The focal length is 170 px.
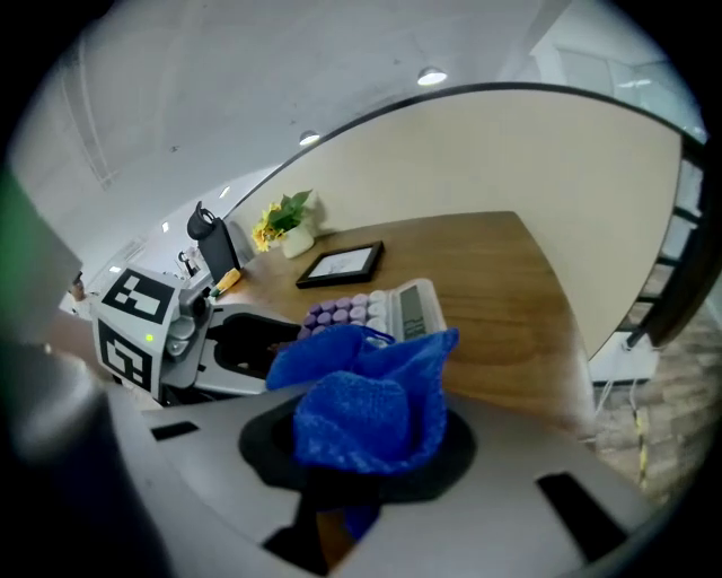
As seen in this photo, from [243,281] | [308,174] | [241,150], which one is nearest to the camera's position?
[308,174]

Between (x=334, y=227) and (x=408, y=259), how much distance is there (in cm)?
35.3

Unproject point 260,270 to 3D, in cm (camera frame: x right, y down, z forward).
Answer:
(-36.3, -7.6, 54.6)

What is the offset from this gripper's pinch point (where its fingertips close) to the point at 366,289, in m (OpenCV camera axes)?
(0.011, -0.057, 0.144)

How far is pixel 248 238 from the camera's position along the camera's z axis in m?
0.82

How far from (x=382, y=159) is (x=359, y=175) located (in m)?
0.08

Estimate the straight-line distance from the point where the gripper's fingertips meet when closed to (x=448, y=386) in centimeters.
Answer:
7.8

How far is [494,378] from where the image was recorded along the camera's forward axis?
0.10 meters

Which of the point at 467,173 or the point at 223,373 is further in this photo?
the point at 467,173

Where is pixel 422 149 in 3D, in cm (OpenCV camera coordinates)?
(12.7, -30.5, 29.2)

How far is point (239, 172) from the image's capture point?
3097 mm

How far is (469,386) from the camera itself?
4.31 inches

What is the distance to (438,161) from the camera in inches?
11.66

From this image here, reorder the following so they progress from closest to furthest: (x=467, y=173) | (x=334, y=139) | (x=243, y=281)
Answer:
(x=467, y=173) → (x=334, y=139) → (x=243, y=281)

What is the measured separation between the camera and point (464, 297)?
0.18 m

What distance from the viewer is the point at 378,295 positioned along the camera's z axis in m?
0.18

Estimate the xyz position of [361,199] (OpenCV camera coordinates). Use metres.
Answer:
(-0.004, -0.255, 0.435)

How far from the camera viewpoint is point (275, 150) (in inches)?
136.31

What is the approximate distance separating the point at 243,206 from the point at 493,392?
3.296ft

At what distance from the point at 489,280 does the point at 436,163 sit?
11.43 inches

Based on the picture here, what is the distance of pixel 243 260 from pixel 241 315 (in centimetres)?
112.6

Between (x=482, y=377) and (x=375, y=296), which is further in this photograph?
(x=375, y=296)

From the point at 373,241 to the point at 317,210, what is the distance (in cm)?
26.8

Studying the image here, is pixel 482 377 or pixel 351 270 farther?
pixel 351 270

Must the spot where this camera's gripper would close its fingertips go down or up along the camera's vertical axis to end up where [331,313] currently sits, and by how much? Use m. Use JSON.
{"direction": "up", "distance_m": 0.030}

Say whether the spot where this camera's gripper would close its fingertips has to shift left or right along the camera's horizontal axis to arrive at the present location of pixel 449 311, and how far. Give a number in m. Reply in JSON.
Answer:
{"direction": "right", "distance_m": 0.099}

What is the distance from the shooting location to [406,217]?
41.6 cm
